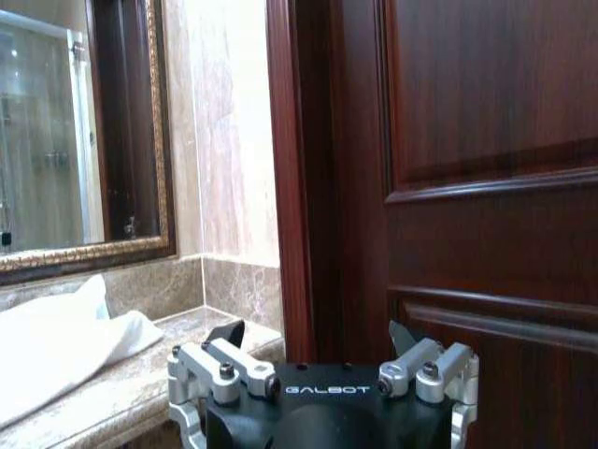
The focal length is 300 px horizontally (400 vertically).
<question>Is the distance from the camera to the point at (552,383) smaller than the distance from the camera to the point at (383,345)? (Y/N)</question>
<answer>Y.</answer>
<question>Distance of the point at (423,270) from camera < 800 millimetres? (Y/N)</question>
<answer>Y.</answer>
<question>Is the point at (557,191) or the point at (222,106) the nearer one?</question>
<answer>point at (557,191)</answer>
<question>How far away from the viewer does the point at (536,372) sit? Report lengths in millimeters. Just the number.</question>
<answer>453</answer>
